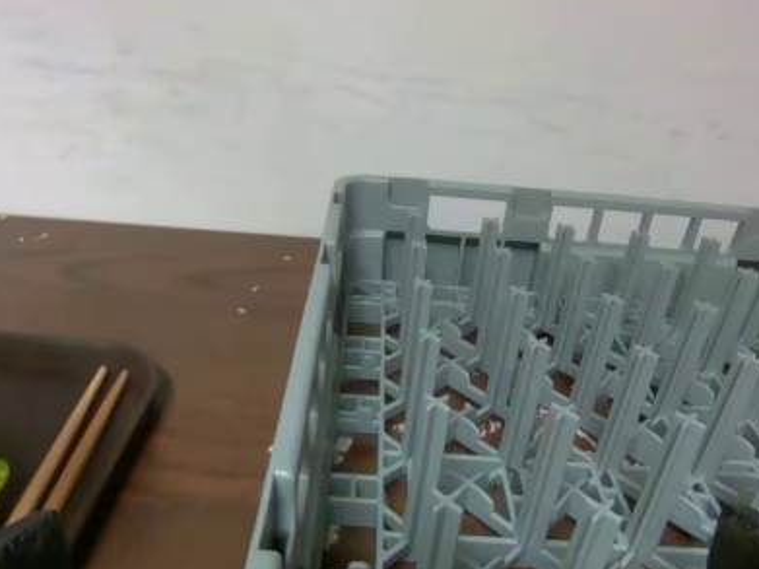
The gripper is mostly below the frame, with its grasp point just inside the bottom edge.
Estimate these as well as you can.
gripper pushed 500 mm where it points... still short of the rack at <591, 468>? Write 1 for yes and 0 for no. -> 0
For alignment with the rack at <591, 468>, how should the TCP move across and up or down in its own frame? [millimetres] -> right by 110 / down by 143
